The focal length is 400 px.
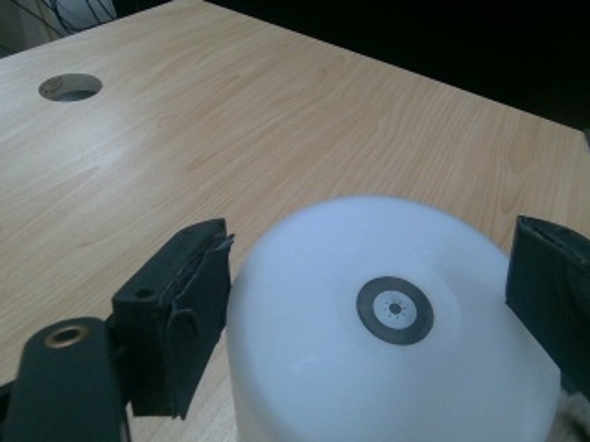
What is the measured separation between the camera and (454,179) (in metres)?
0.32

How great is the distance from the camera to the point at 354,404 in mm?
75

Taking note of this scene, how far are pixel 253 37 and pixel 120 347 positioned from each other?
47.0 cm

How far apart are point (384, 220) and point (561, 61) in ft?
1.60

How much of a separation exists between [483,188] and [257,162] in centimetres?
18.5

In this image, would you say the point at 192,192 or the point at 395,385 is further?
the point at 192,192

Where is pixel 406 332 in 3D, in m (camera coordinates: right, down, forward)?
(0.024, 0.024, 0.084)

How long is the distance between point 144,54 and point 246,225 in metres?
0.26

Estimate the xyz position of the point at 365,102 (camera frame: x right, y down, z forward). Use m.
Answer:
(0.071, -0.119, 0.396)

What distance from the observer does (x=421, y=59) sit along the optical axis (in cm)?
52.8

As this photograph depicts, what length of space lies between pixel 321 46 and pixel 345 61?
0.133ft

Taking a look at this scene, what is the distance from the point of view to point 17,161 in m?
0.30

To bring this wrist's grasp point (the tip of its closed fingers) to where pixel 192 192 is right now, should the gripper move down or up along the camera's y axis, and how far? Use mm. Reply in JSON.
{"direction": "up", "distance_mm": 28}

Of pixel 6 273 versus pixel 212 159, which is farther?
pixel 212 159

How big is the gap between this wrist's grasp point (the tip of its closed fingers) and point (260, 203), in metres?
0.18

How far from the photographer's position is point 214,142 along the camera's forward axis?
0.33 metres

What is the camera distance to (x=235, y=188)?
29.7 cm

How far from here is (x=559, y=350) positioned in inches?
2.91

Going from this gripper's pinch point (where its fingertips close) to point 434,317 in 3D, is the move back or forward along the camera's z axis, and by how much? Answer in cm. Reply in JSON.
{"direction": "back", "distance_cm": 2.6}

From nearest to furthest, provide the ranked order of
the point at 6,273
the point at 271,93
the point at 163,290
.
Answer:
the point at 163,290 < the point at 6,273 < the point at 271,93

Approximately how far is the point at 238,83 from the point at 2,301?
0.27m

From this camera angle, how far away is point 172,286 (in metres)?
0.07

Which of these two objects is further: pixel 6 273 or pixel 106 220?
pixel 106 220

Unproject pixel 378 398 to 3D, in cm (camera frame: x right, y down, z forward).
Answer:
(1.6, 3.4, 7.5)

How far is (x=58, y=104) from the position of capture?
1.154 feet

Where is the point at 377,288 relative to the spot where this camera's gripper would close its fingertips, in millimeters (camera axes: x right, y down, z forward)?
(0, 8, -22)

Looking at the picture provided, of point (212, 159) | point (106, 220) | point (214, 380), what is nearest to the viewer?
point (214, 380)
